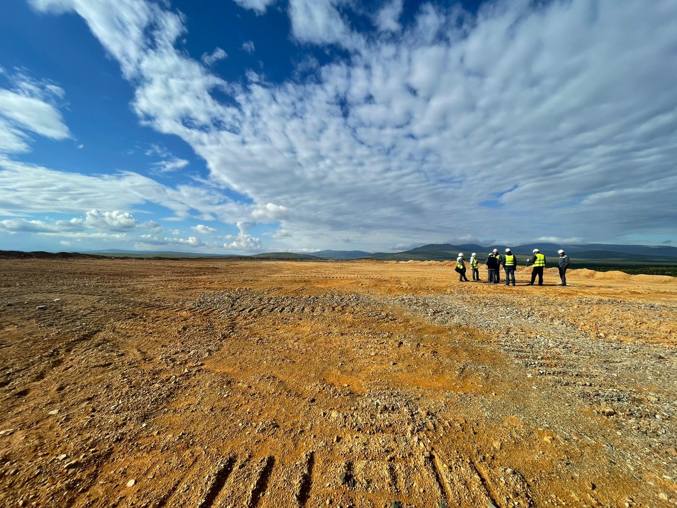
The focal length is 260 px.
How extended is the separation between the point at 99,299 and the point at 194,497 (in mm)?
12523

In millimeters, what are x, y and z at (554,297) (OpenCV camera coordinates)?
(10585, 2142, 12891)

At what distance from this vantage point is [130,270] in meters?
26.0

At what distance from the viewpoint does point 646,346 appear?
7027 mm

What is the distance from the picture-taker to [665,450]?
3.59 m

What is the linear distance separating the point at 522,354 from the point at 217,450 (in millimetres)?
7048

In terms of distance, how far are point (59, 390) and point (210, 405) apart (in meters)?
2.98

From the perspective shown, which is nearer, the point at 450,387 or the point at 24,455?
the point at 24,455

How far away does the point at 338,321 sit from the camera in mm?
9461

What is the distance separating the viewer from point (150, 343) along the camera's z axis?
7.23 m

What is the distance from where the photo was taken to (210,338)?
7727mm

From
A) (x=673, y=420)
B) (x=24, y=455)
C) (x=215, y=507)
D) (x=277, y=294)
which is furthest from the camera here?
(x=277, y=294)

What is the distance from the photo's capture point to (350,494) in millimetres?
3008

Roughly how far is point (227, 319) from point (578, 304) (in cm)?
1424

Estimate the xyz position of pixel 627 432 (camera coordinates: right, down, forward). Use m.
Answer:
(4.30, 2.65, 3.92)

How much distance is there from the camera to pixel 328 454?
3551 millimetres

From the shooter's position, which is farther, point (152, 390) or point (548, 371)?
point (548, 371)

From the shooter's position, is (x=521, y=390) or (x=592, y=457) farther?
(x=521, y=390)

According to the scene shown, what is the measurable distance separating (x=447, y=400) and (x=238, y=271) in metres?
29.9

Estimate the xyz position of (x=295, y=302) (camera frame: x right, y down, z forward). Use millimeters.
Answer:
(-2008, 2245, 12320)

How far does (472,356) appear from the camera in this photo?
6.62 meters

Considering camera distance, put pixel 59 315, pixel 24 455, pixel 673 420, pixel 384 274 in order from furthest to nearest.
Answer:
1. pixel 384 274
2. pixel 59 315
3. pixel 673 420
4. pixel 24 455

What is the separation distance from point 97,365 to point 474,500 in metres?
7.46
